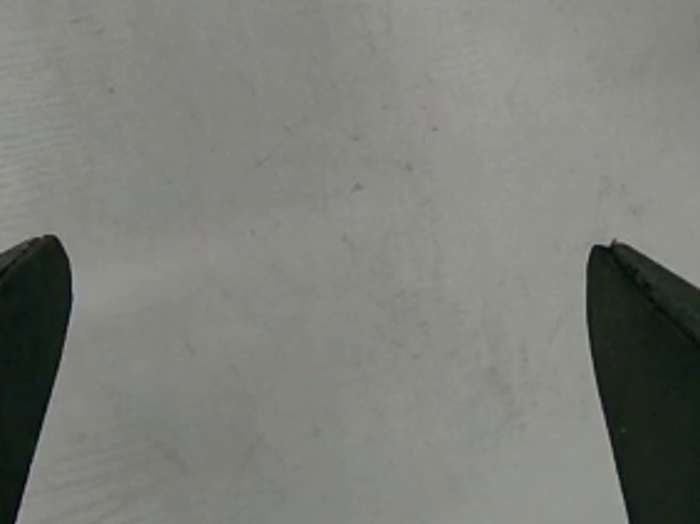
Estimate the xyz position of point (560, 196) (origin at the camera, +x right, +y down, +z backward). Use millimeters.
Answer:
(90, -28, -415)

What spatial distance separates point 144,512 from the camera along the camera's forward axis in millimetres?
338

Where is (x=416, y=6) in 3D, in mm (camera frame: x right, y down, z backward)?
(27, -104, -386)

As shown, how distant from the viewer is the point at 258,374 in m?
0.356

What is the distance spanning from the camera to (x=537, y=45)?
0.411 m

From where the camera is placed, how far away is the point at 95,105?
1.086 feet

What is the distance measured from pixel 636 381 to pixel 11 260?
8.4cm

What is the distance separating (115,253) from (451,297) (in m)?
0.134

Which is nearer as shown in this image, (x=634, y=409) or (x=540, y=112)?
(x=634, y=409)

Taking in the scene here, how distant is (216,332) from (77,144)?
0.081 metres

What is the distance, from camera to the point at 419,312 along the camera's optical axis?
38.5cm

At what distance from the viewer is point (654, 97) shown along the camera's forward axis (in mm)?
439

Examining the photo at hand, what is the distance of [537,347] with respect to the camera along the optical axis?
408 millimetres

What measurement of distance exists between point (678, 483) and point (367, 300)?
26.5cm

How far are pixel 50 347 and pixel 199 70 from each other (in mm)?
219

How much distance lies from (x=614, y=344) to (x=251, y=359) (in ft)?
0.757

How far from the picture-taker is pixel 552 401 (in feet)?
1.348

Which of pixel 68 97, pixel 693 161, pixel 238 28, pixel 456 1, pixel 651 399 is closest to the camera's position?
pixel 651 399

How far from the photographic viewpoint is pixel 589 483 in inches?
16.49

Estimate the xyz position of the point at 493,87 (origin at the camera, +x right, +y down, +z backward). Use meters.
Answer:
(0.060, -0.073, -0.401)

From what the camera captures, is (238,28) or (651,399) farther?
(238,28)

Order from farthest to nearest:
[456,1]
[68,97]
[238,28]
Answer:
1. [456,1]
2. [238,28]
3. [68,97]

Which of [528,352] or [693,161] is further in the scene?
[693,161]
